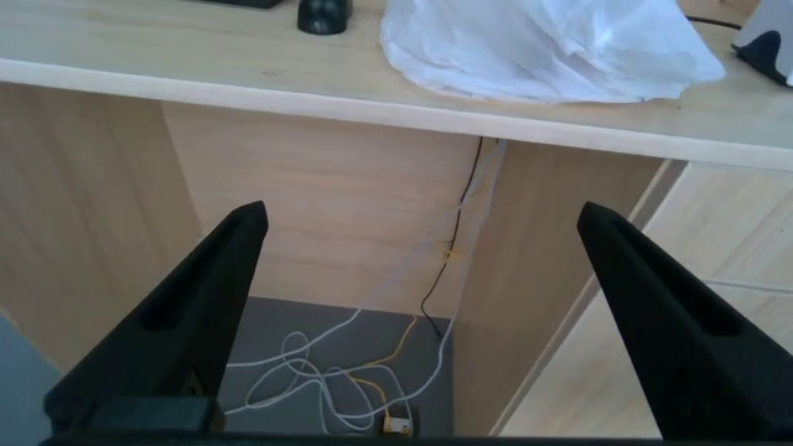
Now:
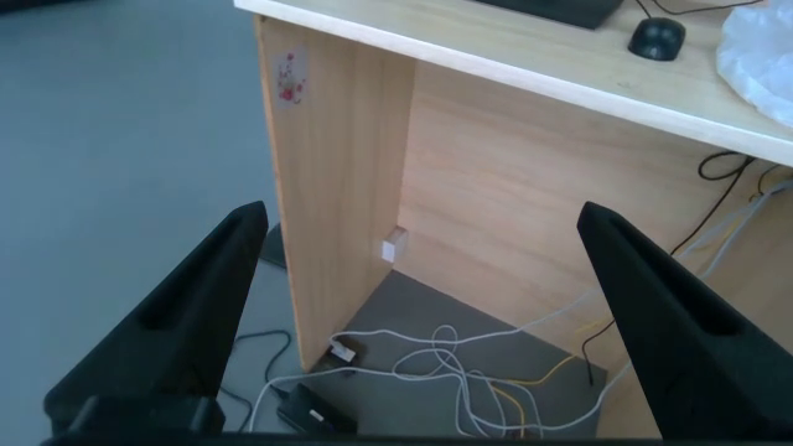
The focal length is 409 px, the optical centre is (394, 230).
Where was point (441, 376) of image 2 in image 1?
[299, 387]
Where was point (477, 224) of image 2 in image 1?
[286, 224]
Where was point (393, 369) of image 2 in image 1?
[246, 401]
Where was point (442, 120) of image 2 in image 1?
[204, 128]
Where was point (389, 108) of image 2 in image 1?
[126, 129]
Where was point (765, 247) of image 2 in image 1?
[514, 181]
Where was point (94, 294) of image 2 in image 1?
out of view
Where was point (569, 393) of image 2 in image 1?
[422, 354]
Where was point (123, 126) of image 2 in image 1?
out of view
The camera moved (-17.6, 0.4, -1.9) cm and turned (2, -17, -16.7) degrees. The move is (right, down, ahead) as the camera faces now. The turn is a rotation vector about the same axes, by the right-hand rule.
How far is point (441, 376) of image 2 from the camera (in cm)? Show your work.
Same point in image 1: (299, 387)
Lens distortion: small
Without the rotation = (299, 387) rotated by (-2, 17, 16.7) degrees = (378, 381)
Parallax in x = 378 − 441 = -63 px
Pixels from centre = 378 − 394 = -16 px
Depth = (focal length × move right − pixels from centre × move ahead) / parallax = (409 × (-17.6) − (-16) × (-1.9)) / (-63) = (-7198.4 − 30.4) / (-63) = -7228.8 / (-63) = 114.7 cm
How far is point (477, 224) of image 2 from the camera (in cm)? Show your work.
Same point in image 1: (286, 224)
Lens distortion: small
Without the rotation = (286, 224) rotated by (-2, 17, 16.7) degrees = (412, 226)
Parallax in x = 412 − 477 = -65 px
Pixels from centre = 412 − 394 = 18 px
Depth = (focal length × move right − pixels from centre × move ahead) / parallax = (409 × (-17.6) − 18 × (-1.9)) / (-65) = (-7198.4 − (-34.2)) / (-65) = -7164.2 / (-65) = 110.2 cm
